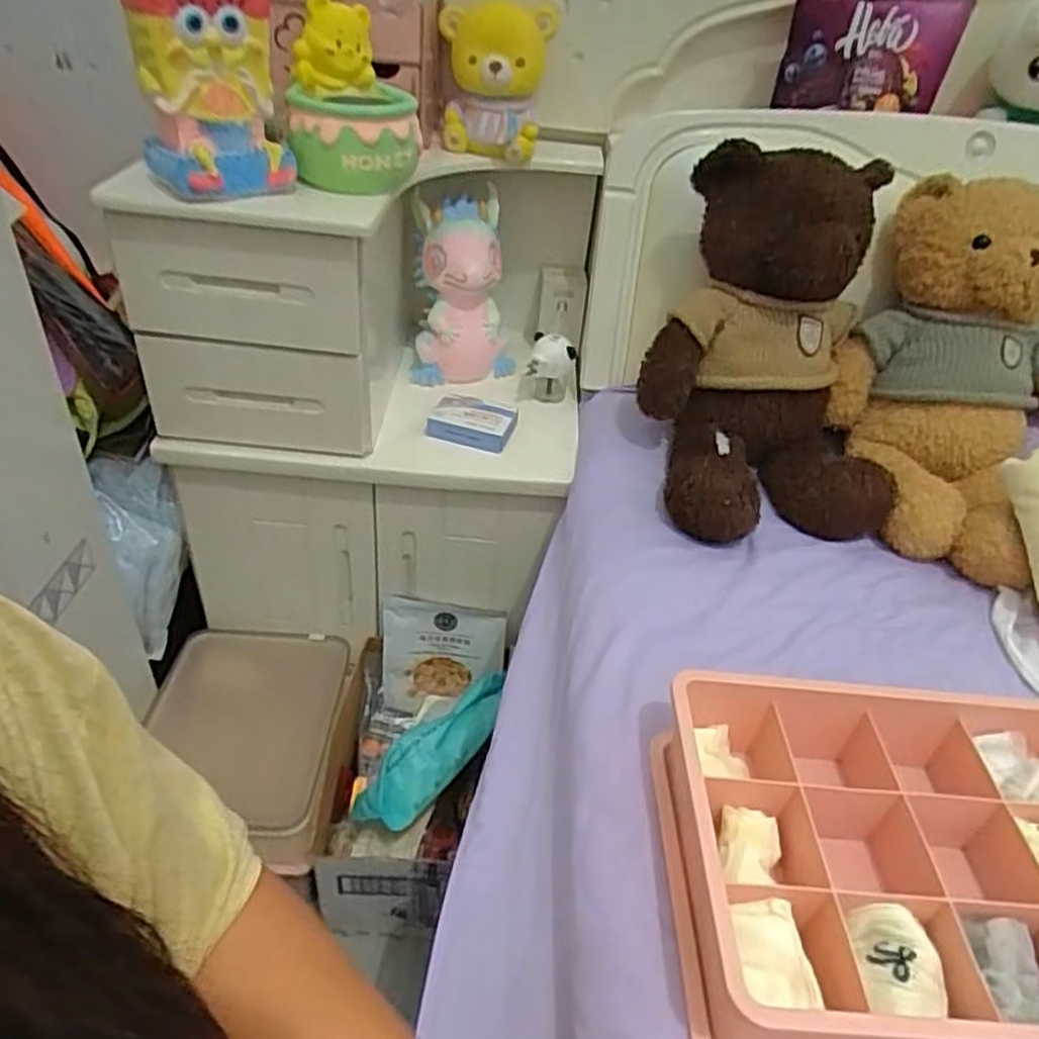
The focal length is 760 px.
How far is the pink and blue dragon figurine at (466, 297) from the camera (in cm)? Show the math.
Endpoints: (446, 197), (464, 384)
Real span: about 25.1 cm
Span in pixels = sqrt((464 - 446)^2 + (384 - 197)^2) = 188 px
Depth = focal length * real span / span in pixels = 760 * 25.1 / 188 = 101.5 cm
